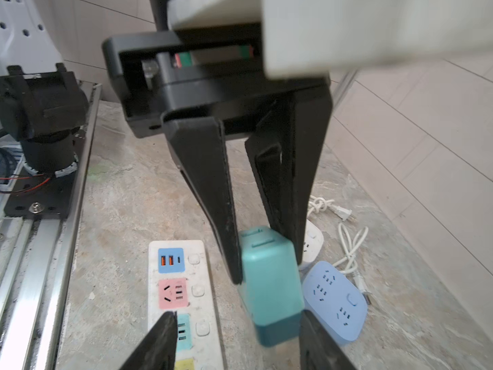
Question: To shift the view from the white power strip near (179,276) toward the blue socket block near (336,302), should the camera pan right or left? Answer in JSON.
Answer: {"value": "right"}

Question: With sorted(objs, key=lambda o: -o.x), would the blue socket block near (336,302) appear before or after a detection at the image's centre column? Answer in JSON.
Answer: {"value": "before"}

